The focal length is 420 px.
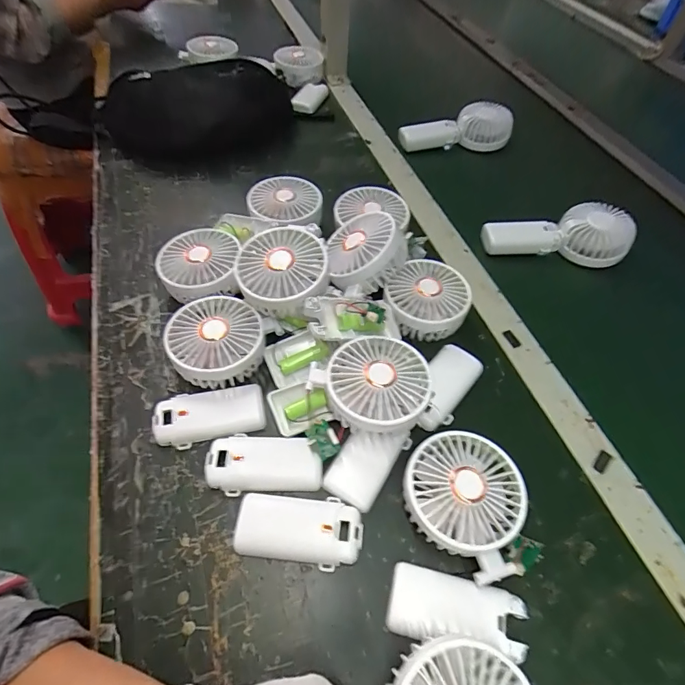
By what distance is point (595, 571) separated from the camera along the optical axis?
1.068 feet

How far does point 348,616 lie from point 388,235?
0.323m

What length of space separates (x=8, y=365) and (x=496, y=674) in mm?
1581

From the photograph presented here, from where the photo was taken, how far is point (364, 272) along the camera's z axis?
404 millimetres

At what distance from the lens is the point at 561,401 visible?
0.411 meters

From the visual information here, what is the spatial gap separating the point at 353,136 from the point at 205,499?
62.0 centimetres

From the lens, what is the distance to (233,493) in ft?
1.116

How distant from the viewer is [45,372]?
52.74 inches

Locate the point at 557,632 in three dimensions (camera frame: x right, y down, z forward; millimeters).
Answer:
(154, 207, 302)

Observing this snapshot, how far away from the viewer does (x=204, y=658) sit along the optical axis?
0.921ft

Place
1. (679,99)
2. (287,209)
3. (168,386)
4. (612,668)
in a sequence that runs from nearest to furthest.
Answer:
1. (612,668)
2. (168,386)
3. (287,209)
4. (679,99)

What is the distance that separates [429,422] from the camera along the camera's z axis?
1.236 feet

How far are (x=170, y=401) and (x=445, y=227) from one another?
0.414m

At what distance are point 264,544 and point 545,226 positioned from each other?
1.650ft

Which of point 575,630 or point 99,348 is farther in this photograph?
point 99,348

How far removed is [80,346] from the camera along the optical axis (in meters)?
1.345

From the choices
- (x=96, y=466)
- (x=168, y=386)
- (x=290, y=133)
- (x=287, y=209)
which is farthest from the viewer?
(x=290, y=133)

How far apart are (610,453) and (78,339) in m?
1.462

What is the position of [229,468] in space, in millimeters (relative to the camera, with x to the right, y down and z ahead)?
(-91, 102, 343)

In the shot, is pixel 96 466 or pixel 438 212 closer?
pixel 96 466

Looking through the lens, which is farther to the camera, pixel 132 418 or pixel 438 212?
pixel 438 212

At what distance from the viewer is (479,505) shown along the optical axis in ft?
1.012

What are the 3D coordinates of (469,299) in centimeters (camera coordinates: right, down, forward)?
(12.8, -4.3, 42.6)
